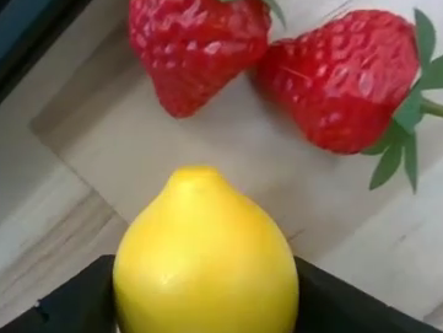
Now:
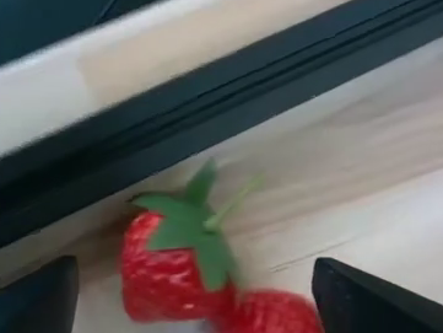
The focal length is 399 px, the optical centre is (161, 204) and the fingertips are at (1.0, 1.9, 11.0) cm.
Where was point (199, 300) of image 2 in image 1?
[224, 34]
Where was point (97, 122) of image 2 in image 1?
out of view
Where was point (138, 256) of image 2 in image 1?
[140, 11]
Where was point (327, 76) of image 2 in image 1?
out of view
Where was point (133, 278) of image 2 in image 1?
[145, 45]
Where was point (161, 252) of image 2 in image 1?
out of view
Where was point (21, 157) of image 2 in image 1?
out of view
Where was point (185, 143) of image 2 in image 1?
out of view
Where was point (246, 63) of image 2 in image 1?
out of view
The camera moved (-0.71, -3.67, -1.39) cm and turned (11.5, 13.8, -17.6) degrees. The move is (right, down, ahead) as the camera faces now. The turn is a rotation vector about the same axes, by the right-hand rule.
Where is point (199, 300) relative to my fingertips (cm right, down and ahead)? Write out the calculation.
Match in image 1: (224, 34)
Lens distortion: small
Without the rotation = (224, 34) rotated by (-11.5, -13.8, 17.6) degrees = (161, 134)
Shift in y = 134 − 300 = -166 px
Pixels from centre = 134 − 204 = -70 px
Depth = (focal length × move down − pixels from centre × move ahead) / shift = (399 × (-3.67) − (-70) × (-1.39)) / (-166) = (-1464.33 − 97.3) / (-166) = -1561.63 / (-166) = 9.4 cm
Right of the camera = (x − centre x) × depth / focal length = (199 − 161) × 9.4 / 399 = 0.9 cm
Down from the camera = (y − centre y) × depth / focal length = (300 − 204) × 9.4 / 399 = 2.3 cm
From the fingertips = (right, down, depth) − fingertips = (0.9, 2.3, 9.4) − (1.0, 1.9, 11.0) = (-0.1, 0.4, -1.6) cm
Would the fingertips close on that exact spot? yes
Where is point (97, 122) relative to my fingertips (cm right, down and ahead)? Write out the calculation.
Match in image 1: out of view, so can't triangulate
Depth by eye ≈ 9.7 cm
Right of the camera = (x − centre x) × depth / focal length = (97 − 161) × 9.7 / 399 = -1.6 cm
Down from the camera = (y − centre y) × depth / focal length = (122 − 204) × 9.7 / 399 = -2.0 cm
From the fingertips = (right, down, depth) − fingertips = (-1.6, -2.0, 9.7) − (1.0, 1.9, 11.0) = (-2.6, -3.9, -1.3) cm
Would the fingertips close on that exact spot? no
